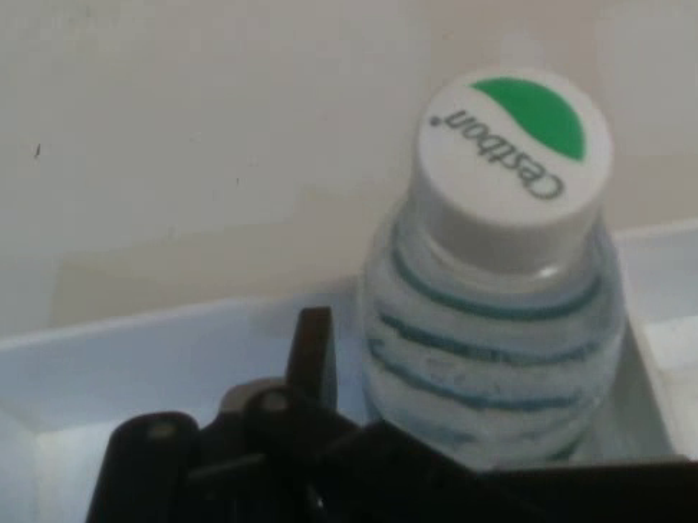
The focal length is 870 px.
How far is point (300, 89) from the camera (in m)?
0.40
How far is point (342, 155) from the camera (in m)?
0.38
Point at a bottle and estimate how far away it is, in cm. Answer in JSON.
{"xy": [491, 301], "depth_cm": 15.7}
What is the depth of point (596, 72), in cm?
39.4
